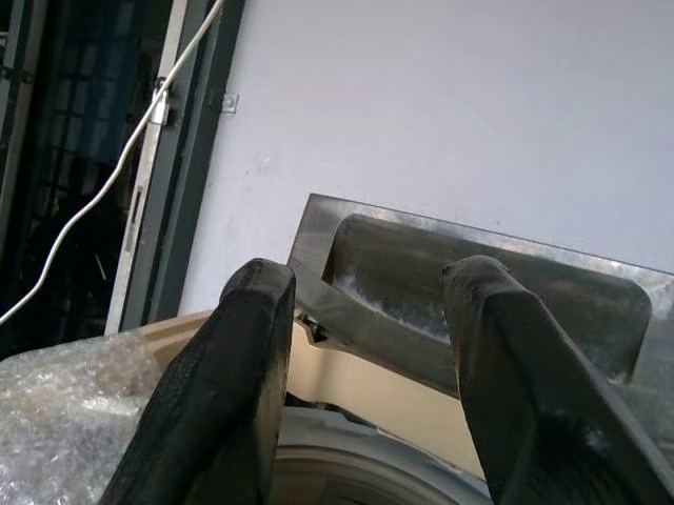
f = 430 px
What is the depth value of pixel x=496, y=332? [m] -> roughly 0.069 metres
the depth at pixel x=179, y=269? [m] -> roughly 0.891 metres
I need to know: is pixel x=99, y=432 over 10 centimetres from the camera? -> yes
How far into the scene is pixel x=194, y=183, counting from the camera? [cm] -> roughly 83.8 centimetres
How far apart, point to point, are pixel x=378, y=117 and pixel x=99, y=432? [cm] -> roughly 58.5 centimetres
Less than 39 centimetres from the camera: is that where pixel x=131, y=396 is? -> yes
